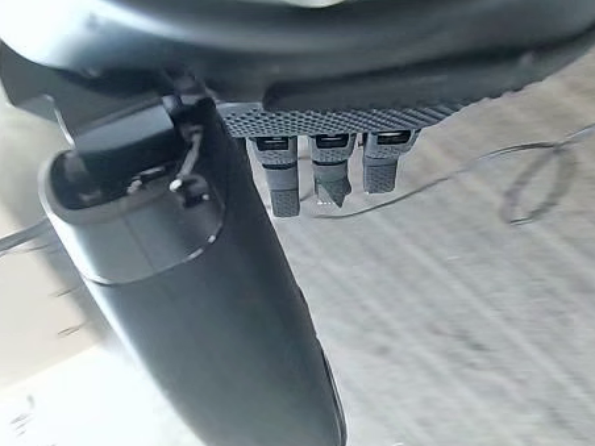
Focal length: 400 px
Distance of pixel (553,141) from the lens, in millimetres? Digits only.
548

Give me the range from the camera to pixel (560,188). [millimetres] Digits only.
555

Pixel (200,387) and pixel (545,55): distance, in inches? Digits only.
3

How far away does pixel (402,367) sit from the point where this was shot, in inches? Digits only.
30

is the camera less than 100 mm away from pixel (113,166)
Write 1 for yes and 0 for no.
1

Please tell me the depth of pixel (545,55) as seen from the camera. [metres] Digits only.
0.06

